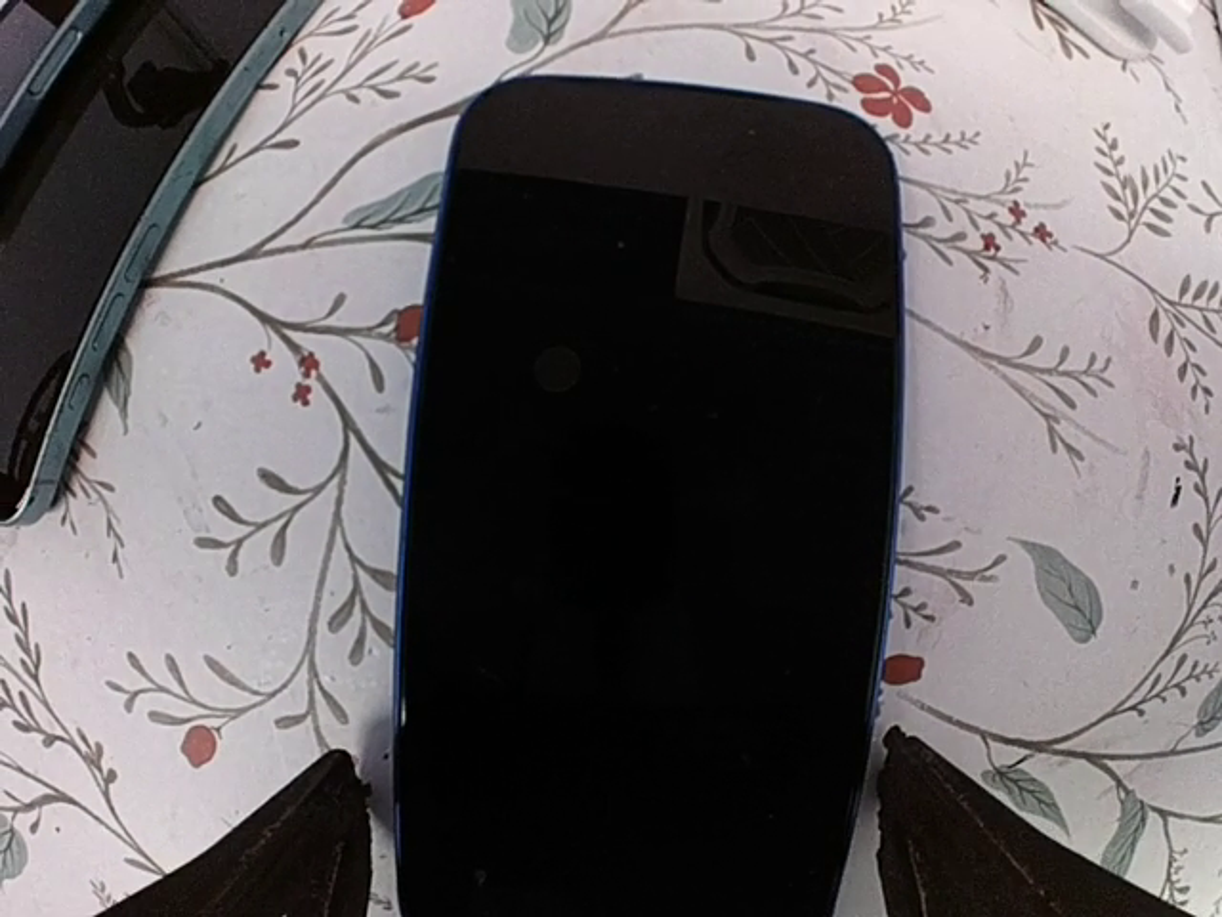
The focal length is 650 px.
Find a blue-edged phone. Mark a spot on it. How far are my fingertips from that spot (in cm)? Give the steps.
Where the fingertips would meet: at (622, 787), depth ~ 9.3 cm
Blue-edged phone: at (655, 447), depth ~ 8.9 cm
Forward = object depth - fingertip depth = 8.9 - 9.3 = -0.4 cm
Right of the fingertips ~ 0.4 cm
Down from the fingertips ~ -5.3 cm
Distance = sqrt(forward**2 + right**2 + down**2) = sqrt((-0.4)**2 + 0.4**2 + (-5.3)**2) = 5.3 cm
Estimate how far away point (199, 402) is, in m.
0.10
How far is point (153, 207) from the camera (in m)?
0.09
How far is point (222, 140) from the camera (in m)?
0.10
